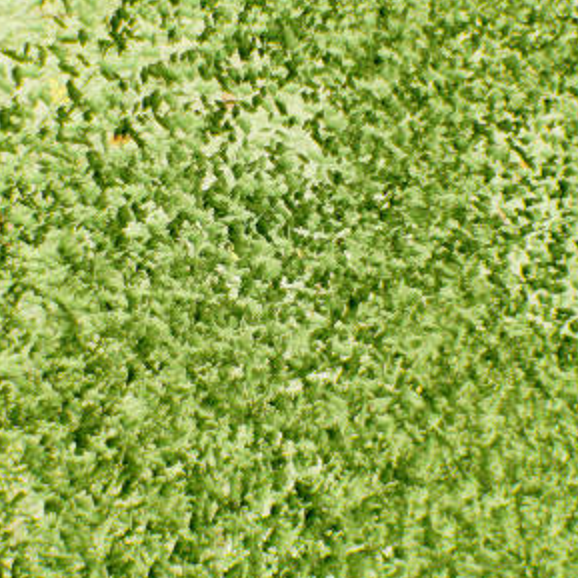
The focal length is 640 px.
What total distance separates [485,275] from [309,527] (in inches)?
85.5

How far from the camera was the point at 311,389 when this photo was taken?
3077 mm

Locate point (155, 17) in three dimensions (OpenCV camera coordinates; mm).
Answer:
(-681, -1380, 3071)

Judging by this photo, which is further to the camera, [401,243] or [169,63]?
[401,243]

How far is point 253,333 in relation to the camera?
3.00 metres

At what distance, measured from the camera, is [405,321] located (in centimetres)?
365

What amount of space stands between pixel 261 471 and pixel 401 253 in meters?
1.62

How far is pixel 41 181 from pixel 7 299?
0.51 m

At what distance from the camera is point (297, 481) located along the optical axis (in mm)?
2939

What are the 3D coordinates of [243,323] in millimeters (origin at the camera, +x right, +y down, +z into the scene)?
(-217, 141, 2932)

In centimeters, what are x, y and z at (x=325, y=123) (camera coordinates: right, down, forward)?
(21, -100, 374)

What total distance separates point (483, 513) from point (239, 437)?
5.13 ft

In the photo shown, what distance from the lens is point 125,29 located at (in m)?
2.95

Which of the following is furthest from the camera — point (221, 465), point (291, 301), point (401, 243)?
point (401, 243)

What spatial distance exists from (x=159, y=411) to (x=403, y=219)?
2.01 m

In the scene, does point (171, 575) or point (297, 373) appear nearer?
point (171, 575)

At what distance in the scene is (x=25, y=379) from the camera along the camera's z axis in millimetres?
2281

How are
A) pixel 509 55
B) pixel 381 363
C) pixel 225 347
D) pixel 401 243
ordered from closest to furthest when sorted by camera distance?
pixel 225 347
pixel 381 363
pixel 401 243
pixel 509 55

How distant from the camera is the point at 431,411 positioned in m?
3.61

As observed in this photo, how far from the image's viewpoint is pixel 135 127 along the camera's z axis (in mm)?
2888

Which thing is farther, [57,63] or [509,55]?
[509,55]

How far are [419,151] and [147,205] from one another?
6.99ft

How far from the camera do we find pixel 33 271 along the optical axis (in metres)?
2.37
